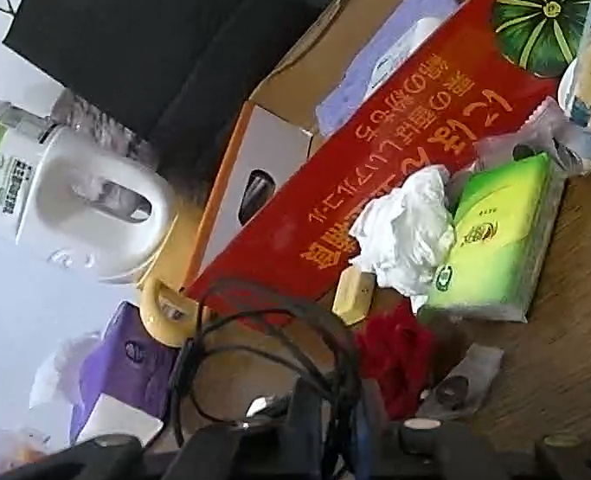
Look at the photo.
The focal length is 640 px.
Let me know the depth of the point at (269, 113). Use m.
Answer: Depth: 0.575 metres.
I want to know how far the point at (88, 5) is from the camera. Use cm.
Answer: Approximately 58.3 centimetres.
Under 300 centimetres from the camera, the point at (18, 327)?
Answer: Yes.
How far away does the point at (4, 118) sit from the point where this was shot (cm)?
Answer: Somewhere near 51.5 centimetres.
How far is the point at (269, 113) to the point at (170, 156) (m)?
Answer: Estimated: 0.174 metres.
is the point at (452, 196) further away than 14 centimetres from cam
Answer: Yes.
